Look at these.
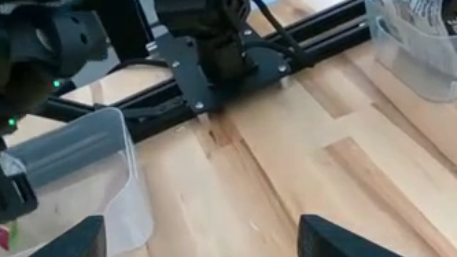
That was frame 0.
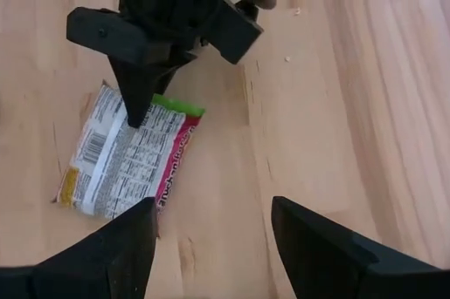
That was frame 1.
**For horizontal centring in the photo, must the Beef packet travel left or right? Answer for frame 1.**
right

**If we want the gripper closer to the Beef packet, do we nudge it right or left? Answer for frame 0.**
right

